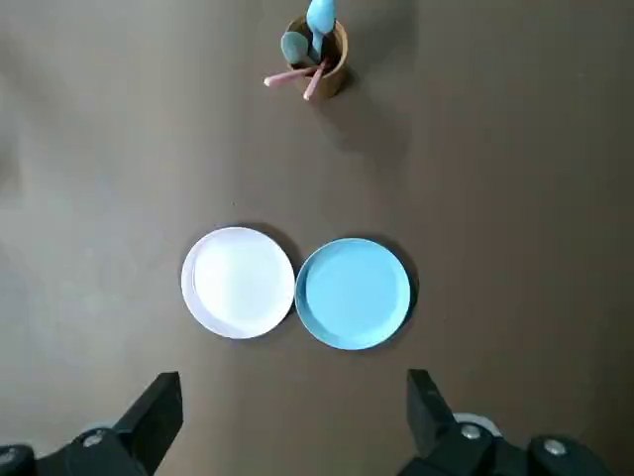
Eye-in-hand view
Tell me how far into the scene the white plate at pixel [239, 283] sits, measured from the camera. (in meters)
Around 0.629 meters.
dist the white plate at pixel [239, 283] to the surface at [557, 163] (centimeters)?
Around 53.2 centimeters.
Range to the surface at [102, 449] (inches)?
Around 3.6 inches.
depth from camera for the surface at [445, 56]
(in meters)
Around 0.566 meters.
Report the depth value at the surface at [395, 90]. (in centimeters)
Around 57.7 centimeters.
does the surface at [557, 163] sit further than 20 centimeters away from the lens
Yes.
